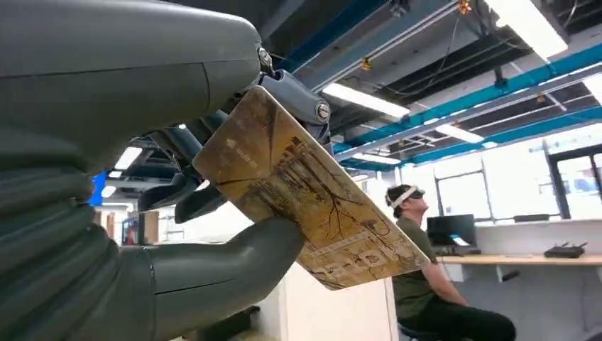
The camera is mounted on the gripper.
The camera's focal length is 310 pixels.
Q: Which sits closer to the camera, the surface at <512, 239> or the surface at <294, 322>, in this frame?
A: The surface at <294, 322>.
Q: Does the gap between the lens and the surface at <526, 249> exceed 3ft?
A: Yes.
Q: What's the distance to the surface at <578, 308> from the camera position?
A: Approximately 5.9ft.
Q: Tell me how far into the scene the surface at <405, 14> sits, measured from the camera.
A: Approximately 7.7ft.
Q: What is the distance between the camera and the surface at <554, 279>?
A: Approximately 6.3ft.
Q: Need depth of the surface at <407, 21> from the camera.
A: Approximately 7.7ft.
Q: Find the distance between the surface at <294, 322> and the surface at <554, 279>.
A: Approximately 7.5ft.
